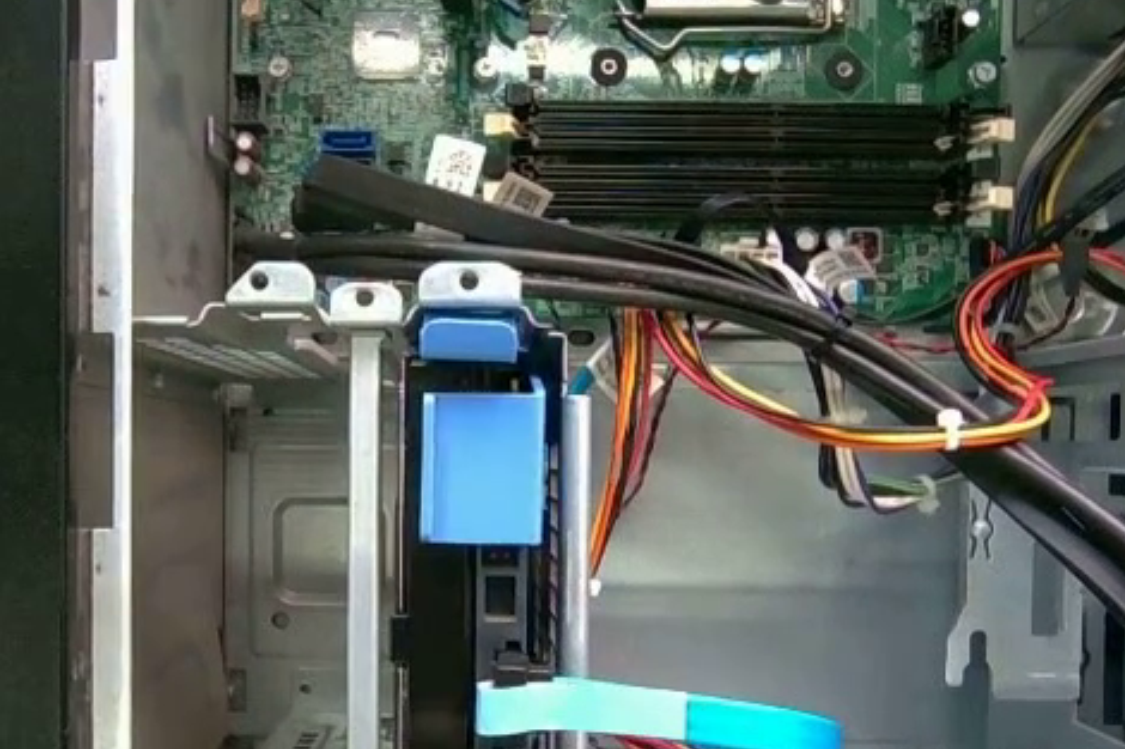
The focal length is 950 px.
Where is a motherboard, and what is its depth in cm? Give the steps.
Position in the image: (640, 53)
Endpoints: (235, 104), (999, 104)
Size in pixels = 999 − 235 = 764 px
Real size ≈ 24.3 cm
Distance = focal length × real size ÷ size in pixels = 950 × 24.3 ÷ 764 = 30.2 cm
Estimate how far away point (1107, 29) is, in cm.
29.5
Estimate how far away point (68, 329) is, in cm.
14.8
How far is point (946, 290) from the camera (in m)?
0.300
